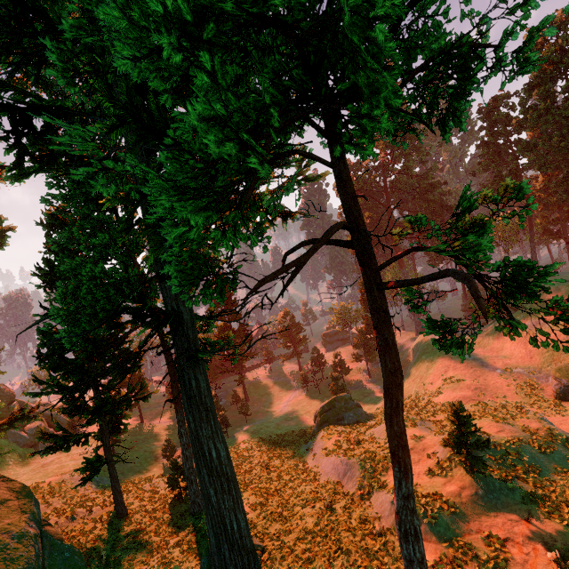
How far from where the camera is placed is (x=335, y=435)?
23.8 meters

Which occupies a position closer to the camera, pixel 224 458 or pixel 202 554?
pixel 224 458

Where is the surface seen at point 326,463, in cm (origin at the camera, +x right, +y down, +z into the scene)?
(309, 1312, 2083)

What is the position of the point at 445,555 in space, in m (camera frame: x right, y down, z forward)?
(6.16, 10.33, 10.86)

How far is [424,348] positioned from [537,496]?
2835 cm

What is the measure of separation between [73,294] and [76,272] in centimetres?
156

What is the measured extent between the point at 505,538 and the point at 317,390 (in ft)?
124

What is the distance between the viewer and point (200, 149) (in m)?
5.01

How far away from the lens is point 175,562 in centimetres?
1497

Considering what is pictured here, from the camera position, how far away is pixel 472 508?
12.6 meters

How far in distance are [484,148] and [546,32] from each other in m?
54.8

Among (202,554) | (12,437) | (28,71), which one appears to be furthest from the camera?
(12,437)

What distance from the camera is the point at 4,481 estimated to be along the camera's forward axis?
1805cm

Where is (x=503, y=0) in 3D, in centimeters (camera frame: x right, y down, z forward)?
(364, -472, 473)

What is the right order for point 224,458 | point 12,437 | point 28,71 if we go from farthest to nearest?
point 12,437, point 28,71, point 224,458

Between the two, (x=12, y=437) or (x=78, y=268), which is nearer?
(x=78, y=268)

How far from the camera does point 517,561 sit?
10.3 metres

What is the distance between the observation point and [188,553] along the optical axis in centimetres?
1555

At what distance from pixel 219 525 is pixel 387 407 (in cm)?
1175

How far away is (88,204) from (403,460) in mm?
21767

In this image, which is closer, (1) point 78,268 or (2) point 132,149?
(2) point 132,149

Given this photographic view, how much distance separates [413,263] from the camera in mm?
67812

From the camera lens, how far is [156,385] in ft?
239
